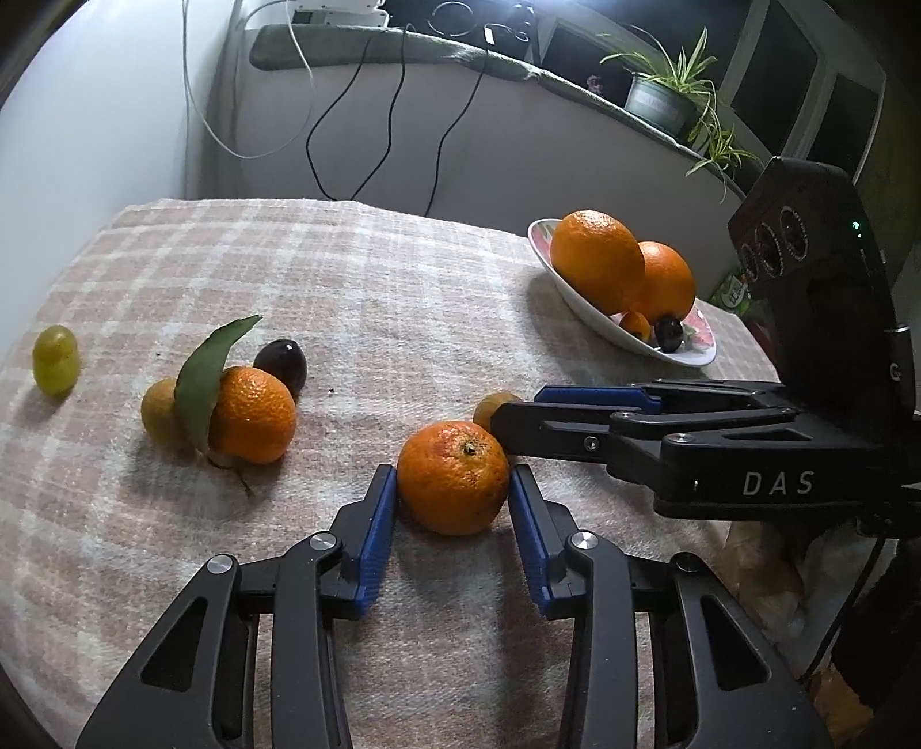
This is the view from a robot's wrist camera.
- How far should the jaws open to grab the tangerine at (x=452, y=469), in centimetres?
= 3.6
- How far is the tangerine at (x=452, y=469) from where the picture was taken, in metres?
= 0.104
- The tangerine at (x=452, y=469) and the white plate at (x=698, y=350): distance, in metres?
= 0.231
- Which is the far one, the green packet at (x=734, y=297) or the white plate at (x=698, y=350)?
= green packet
